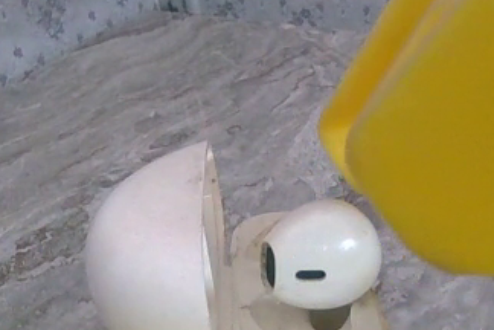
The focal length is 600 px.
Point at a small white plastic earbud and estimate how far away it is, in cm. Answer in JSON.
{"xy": [320, 252], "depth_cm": 6.9}
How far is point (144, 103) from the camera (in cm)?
54.5
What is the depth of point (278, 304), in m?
0.07
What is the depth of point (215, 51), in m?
0.64
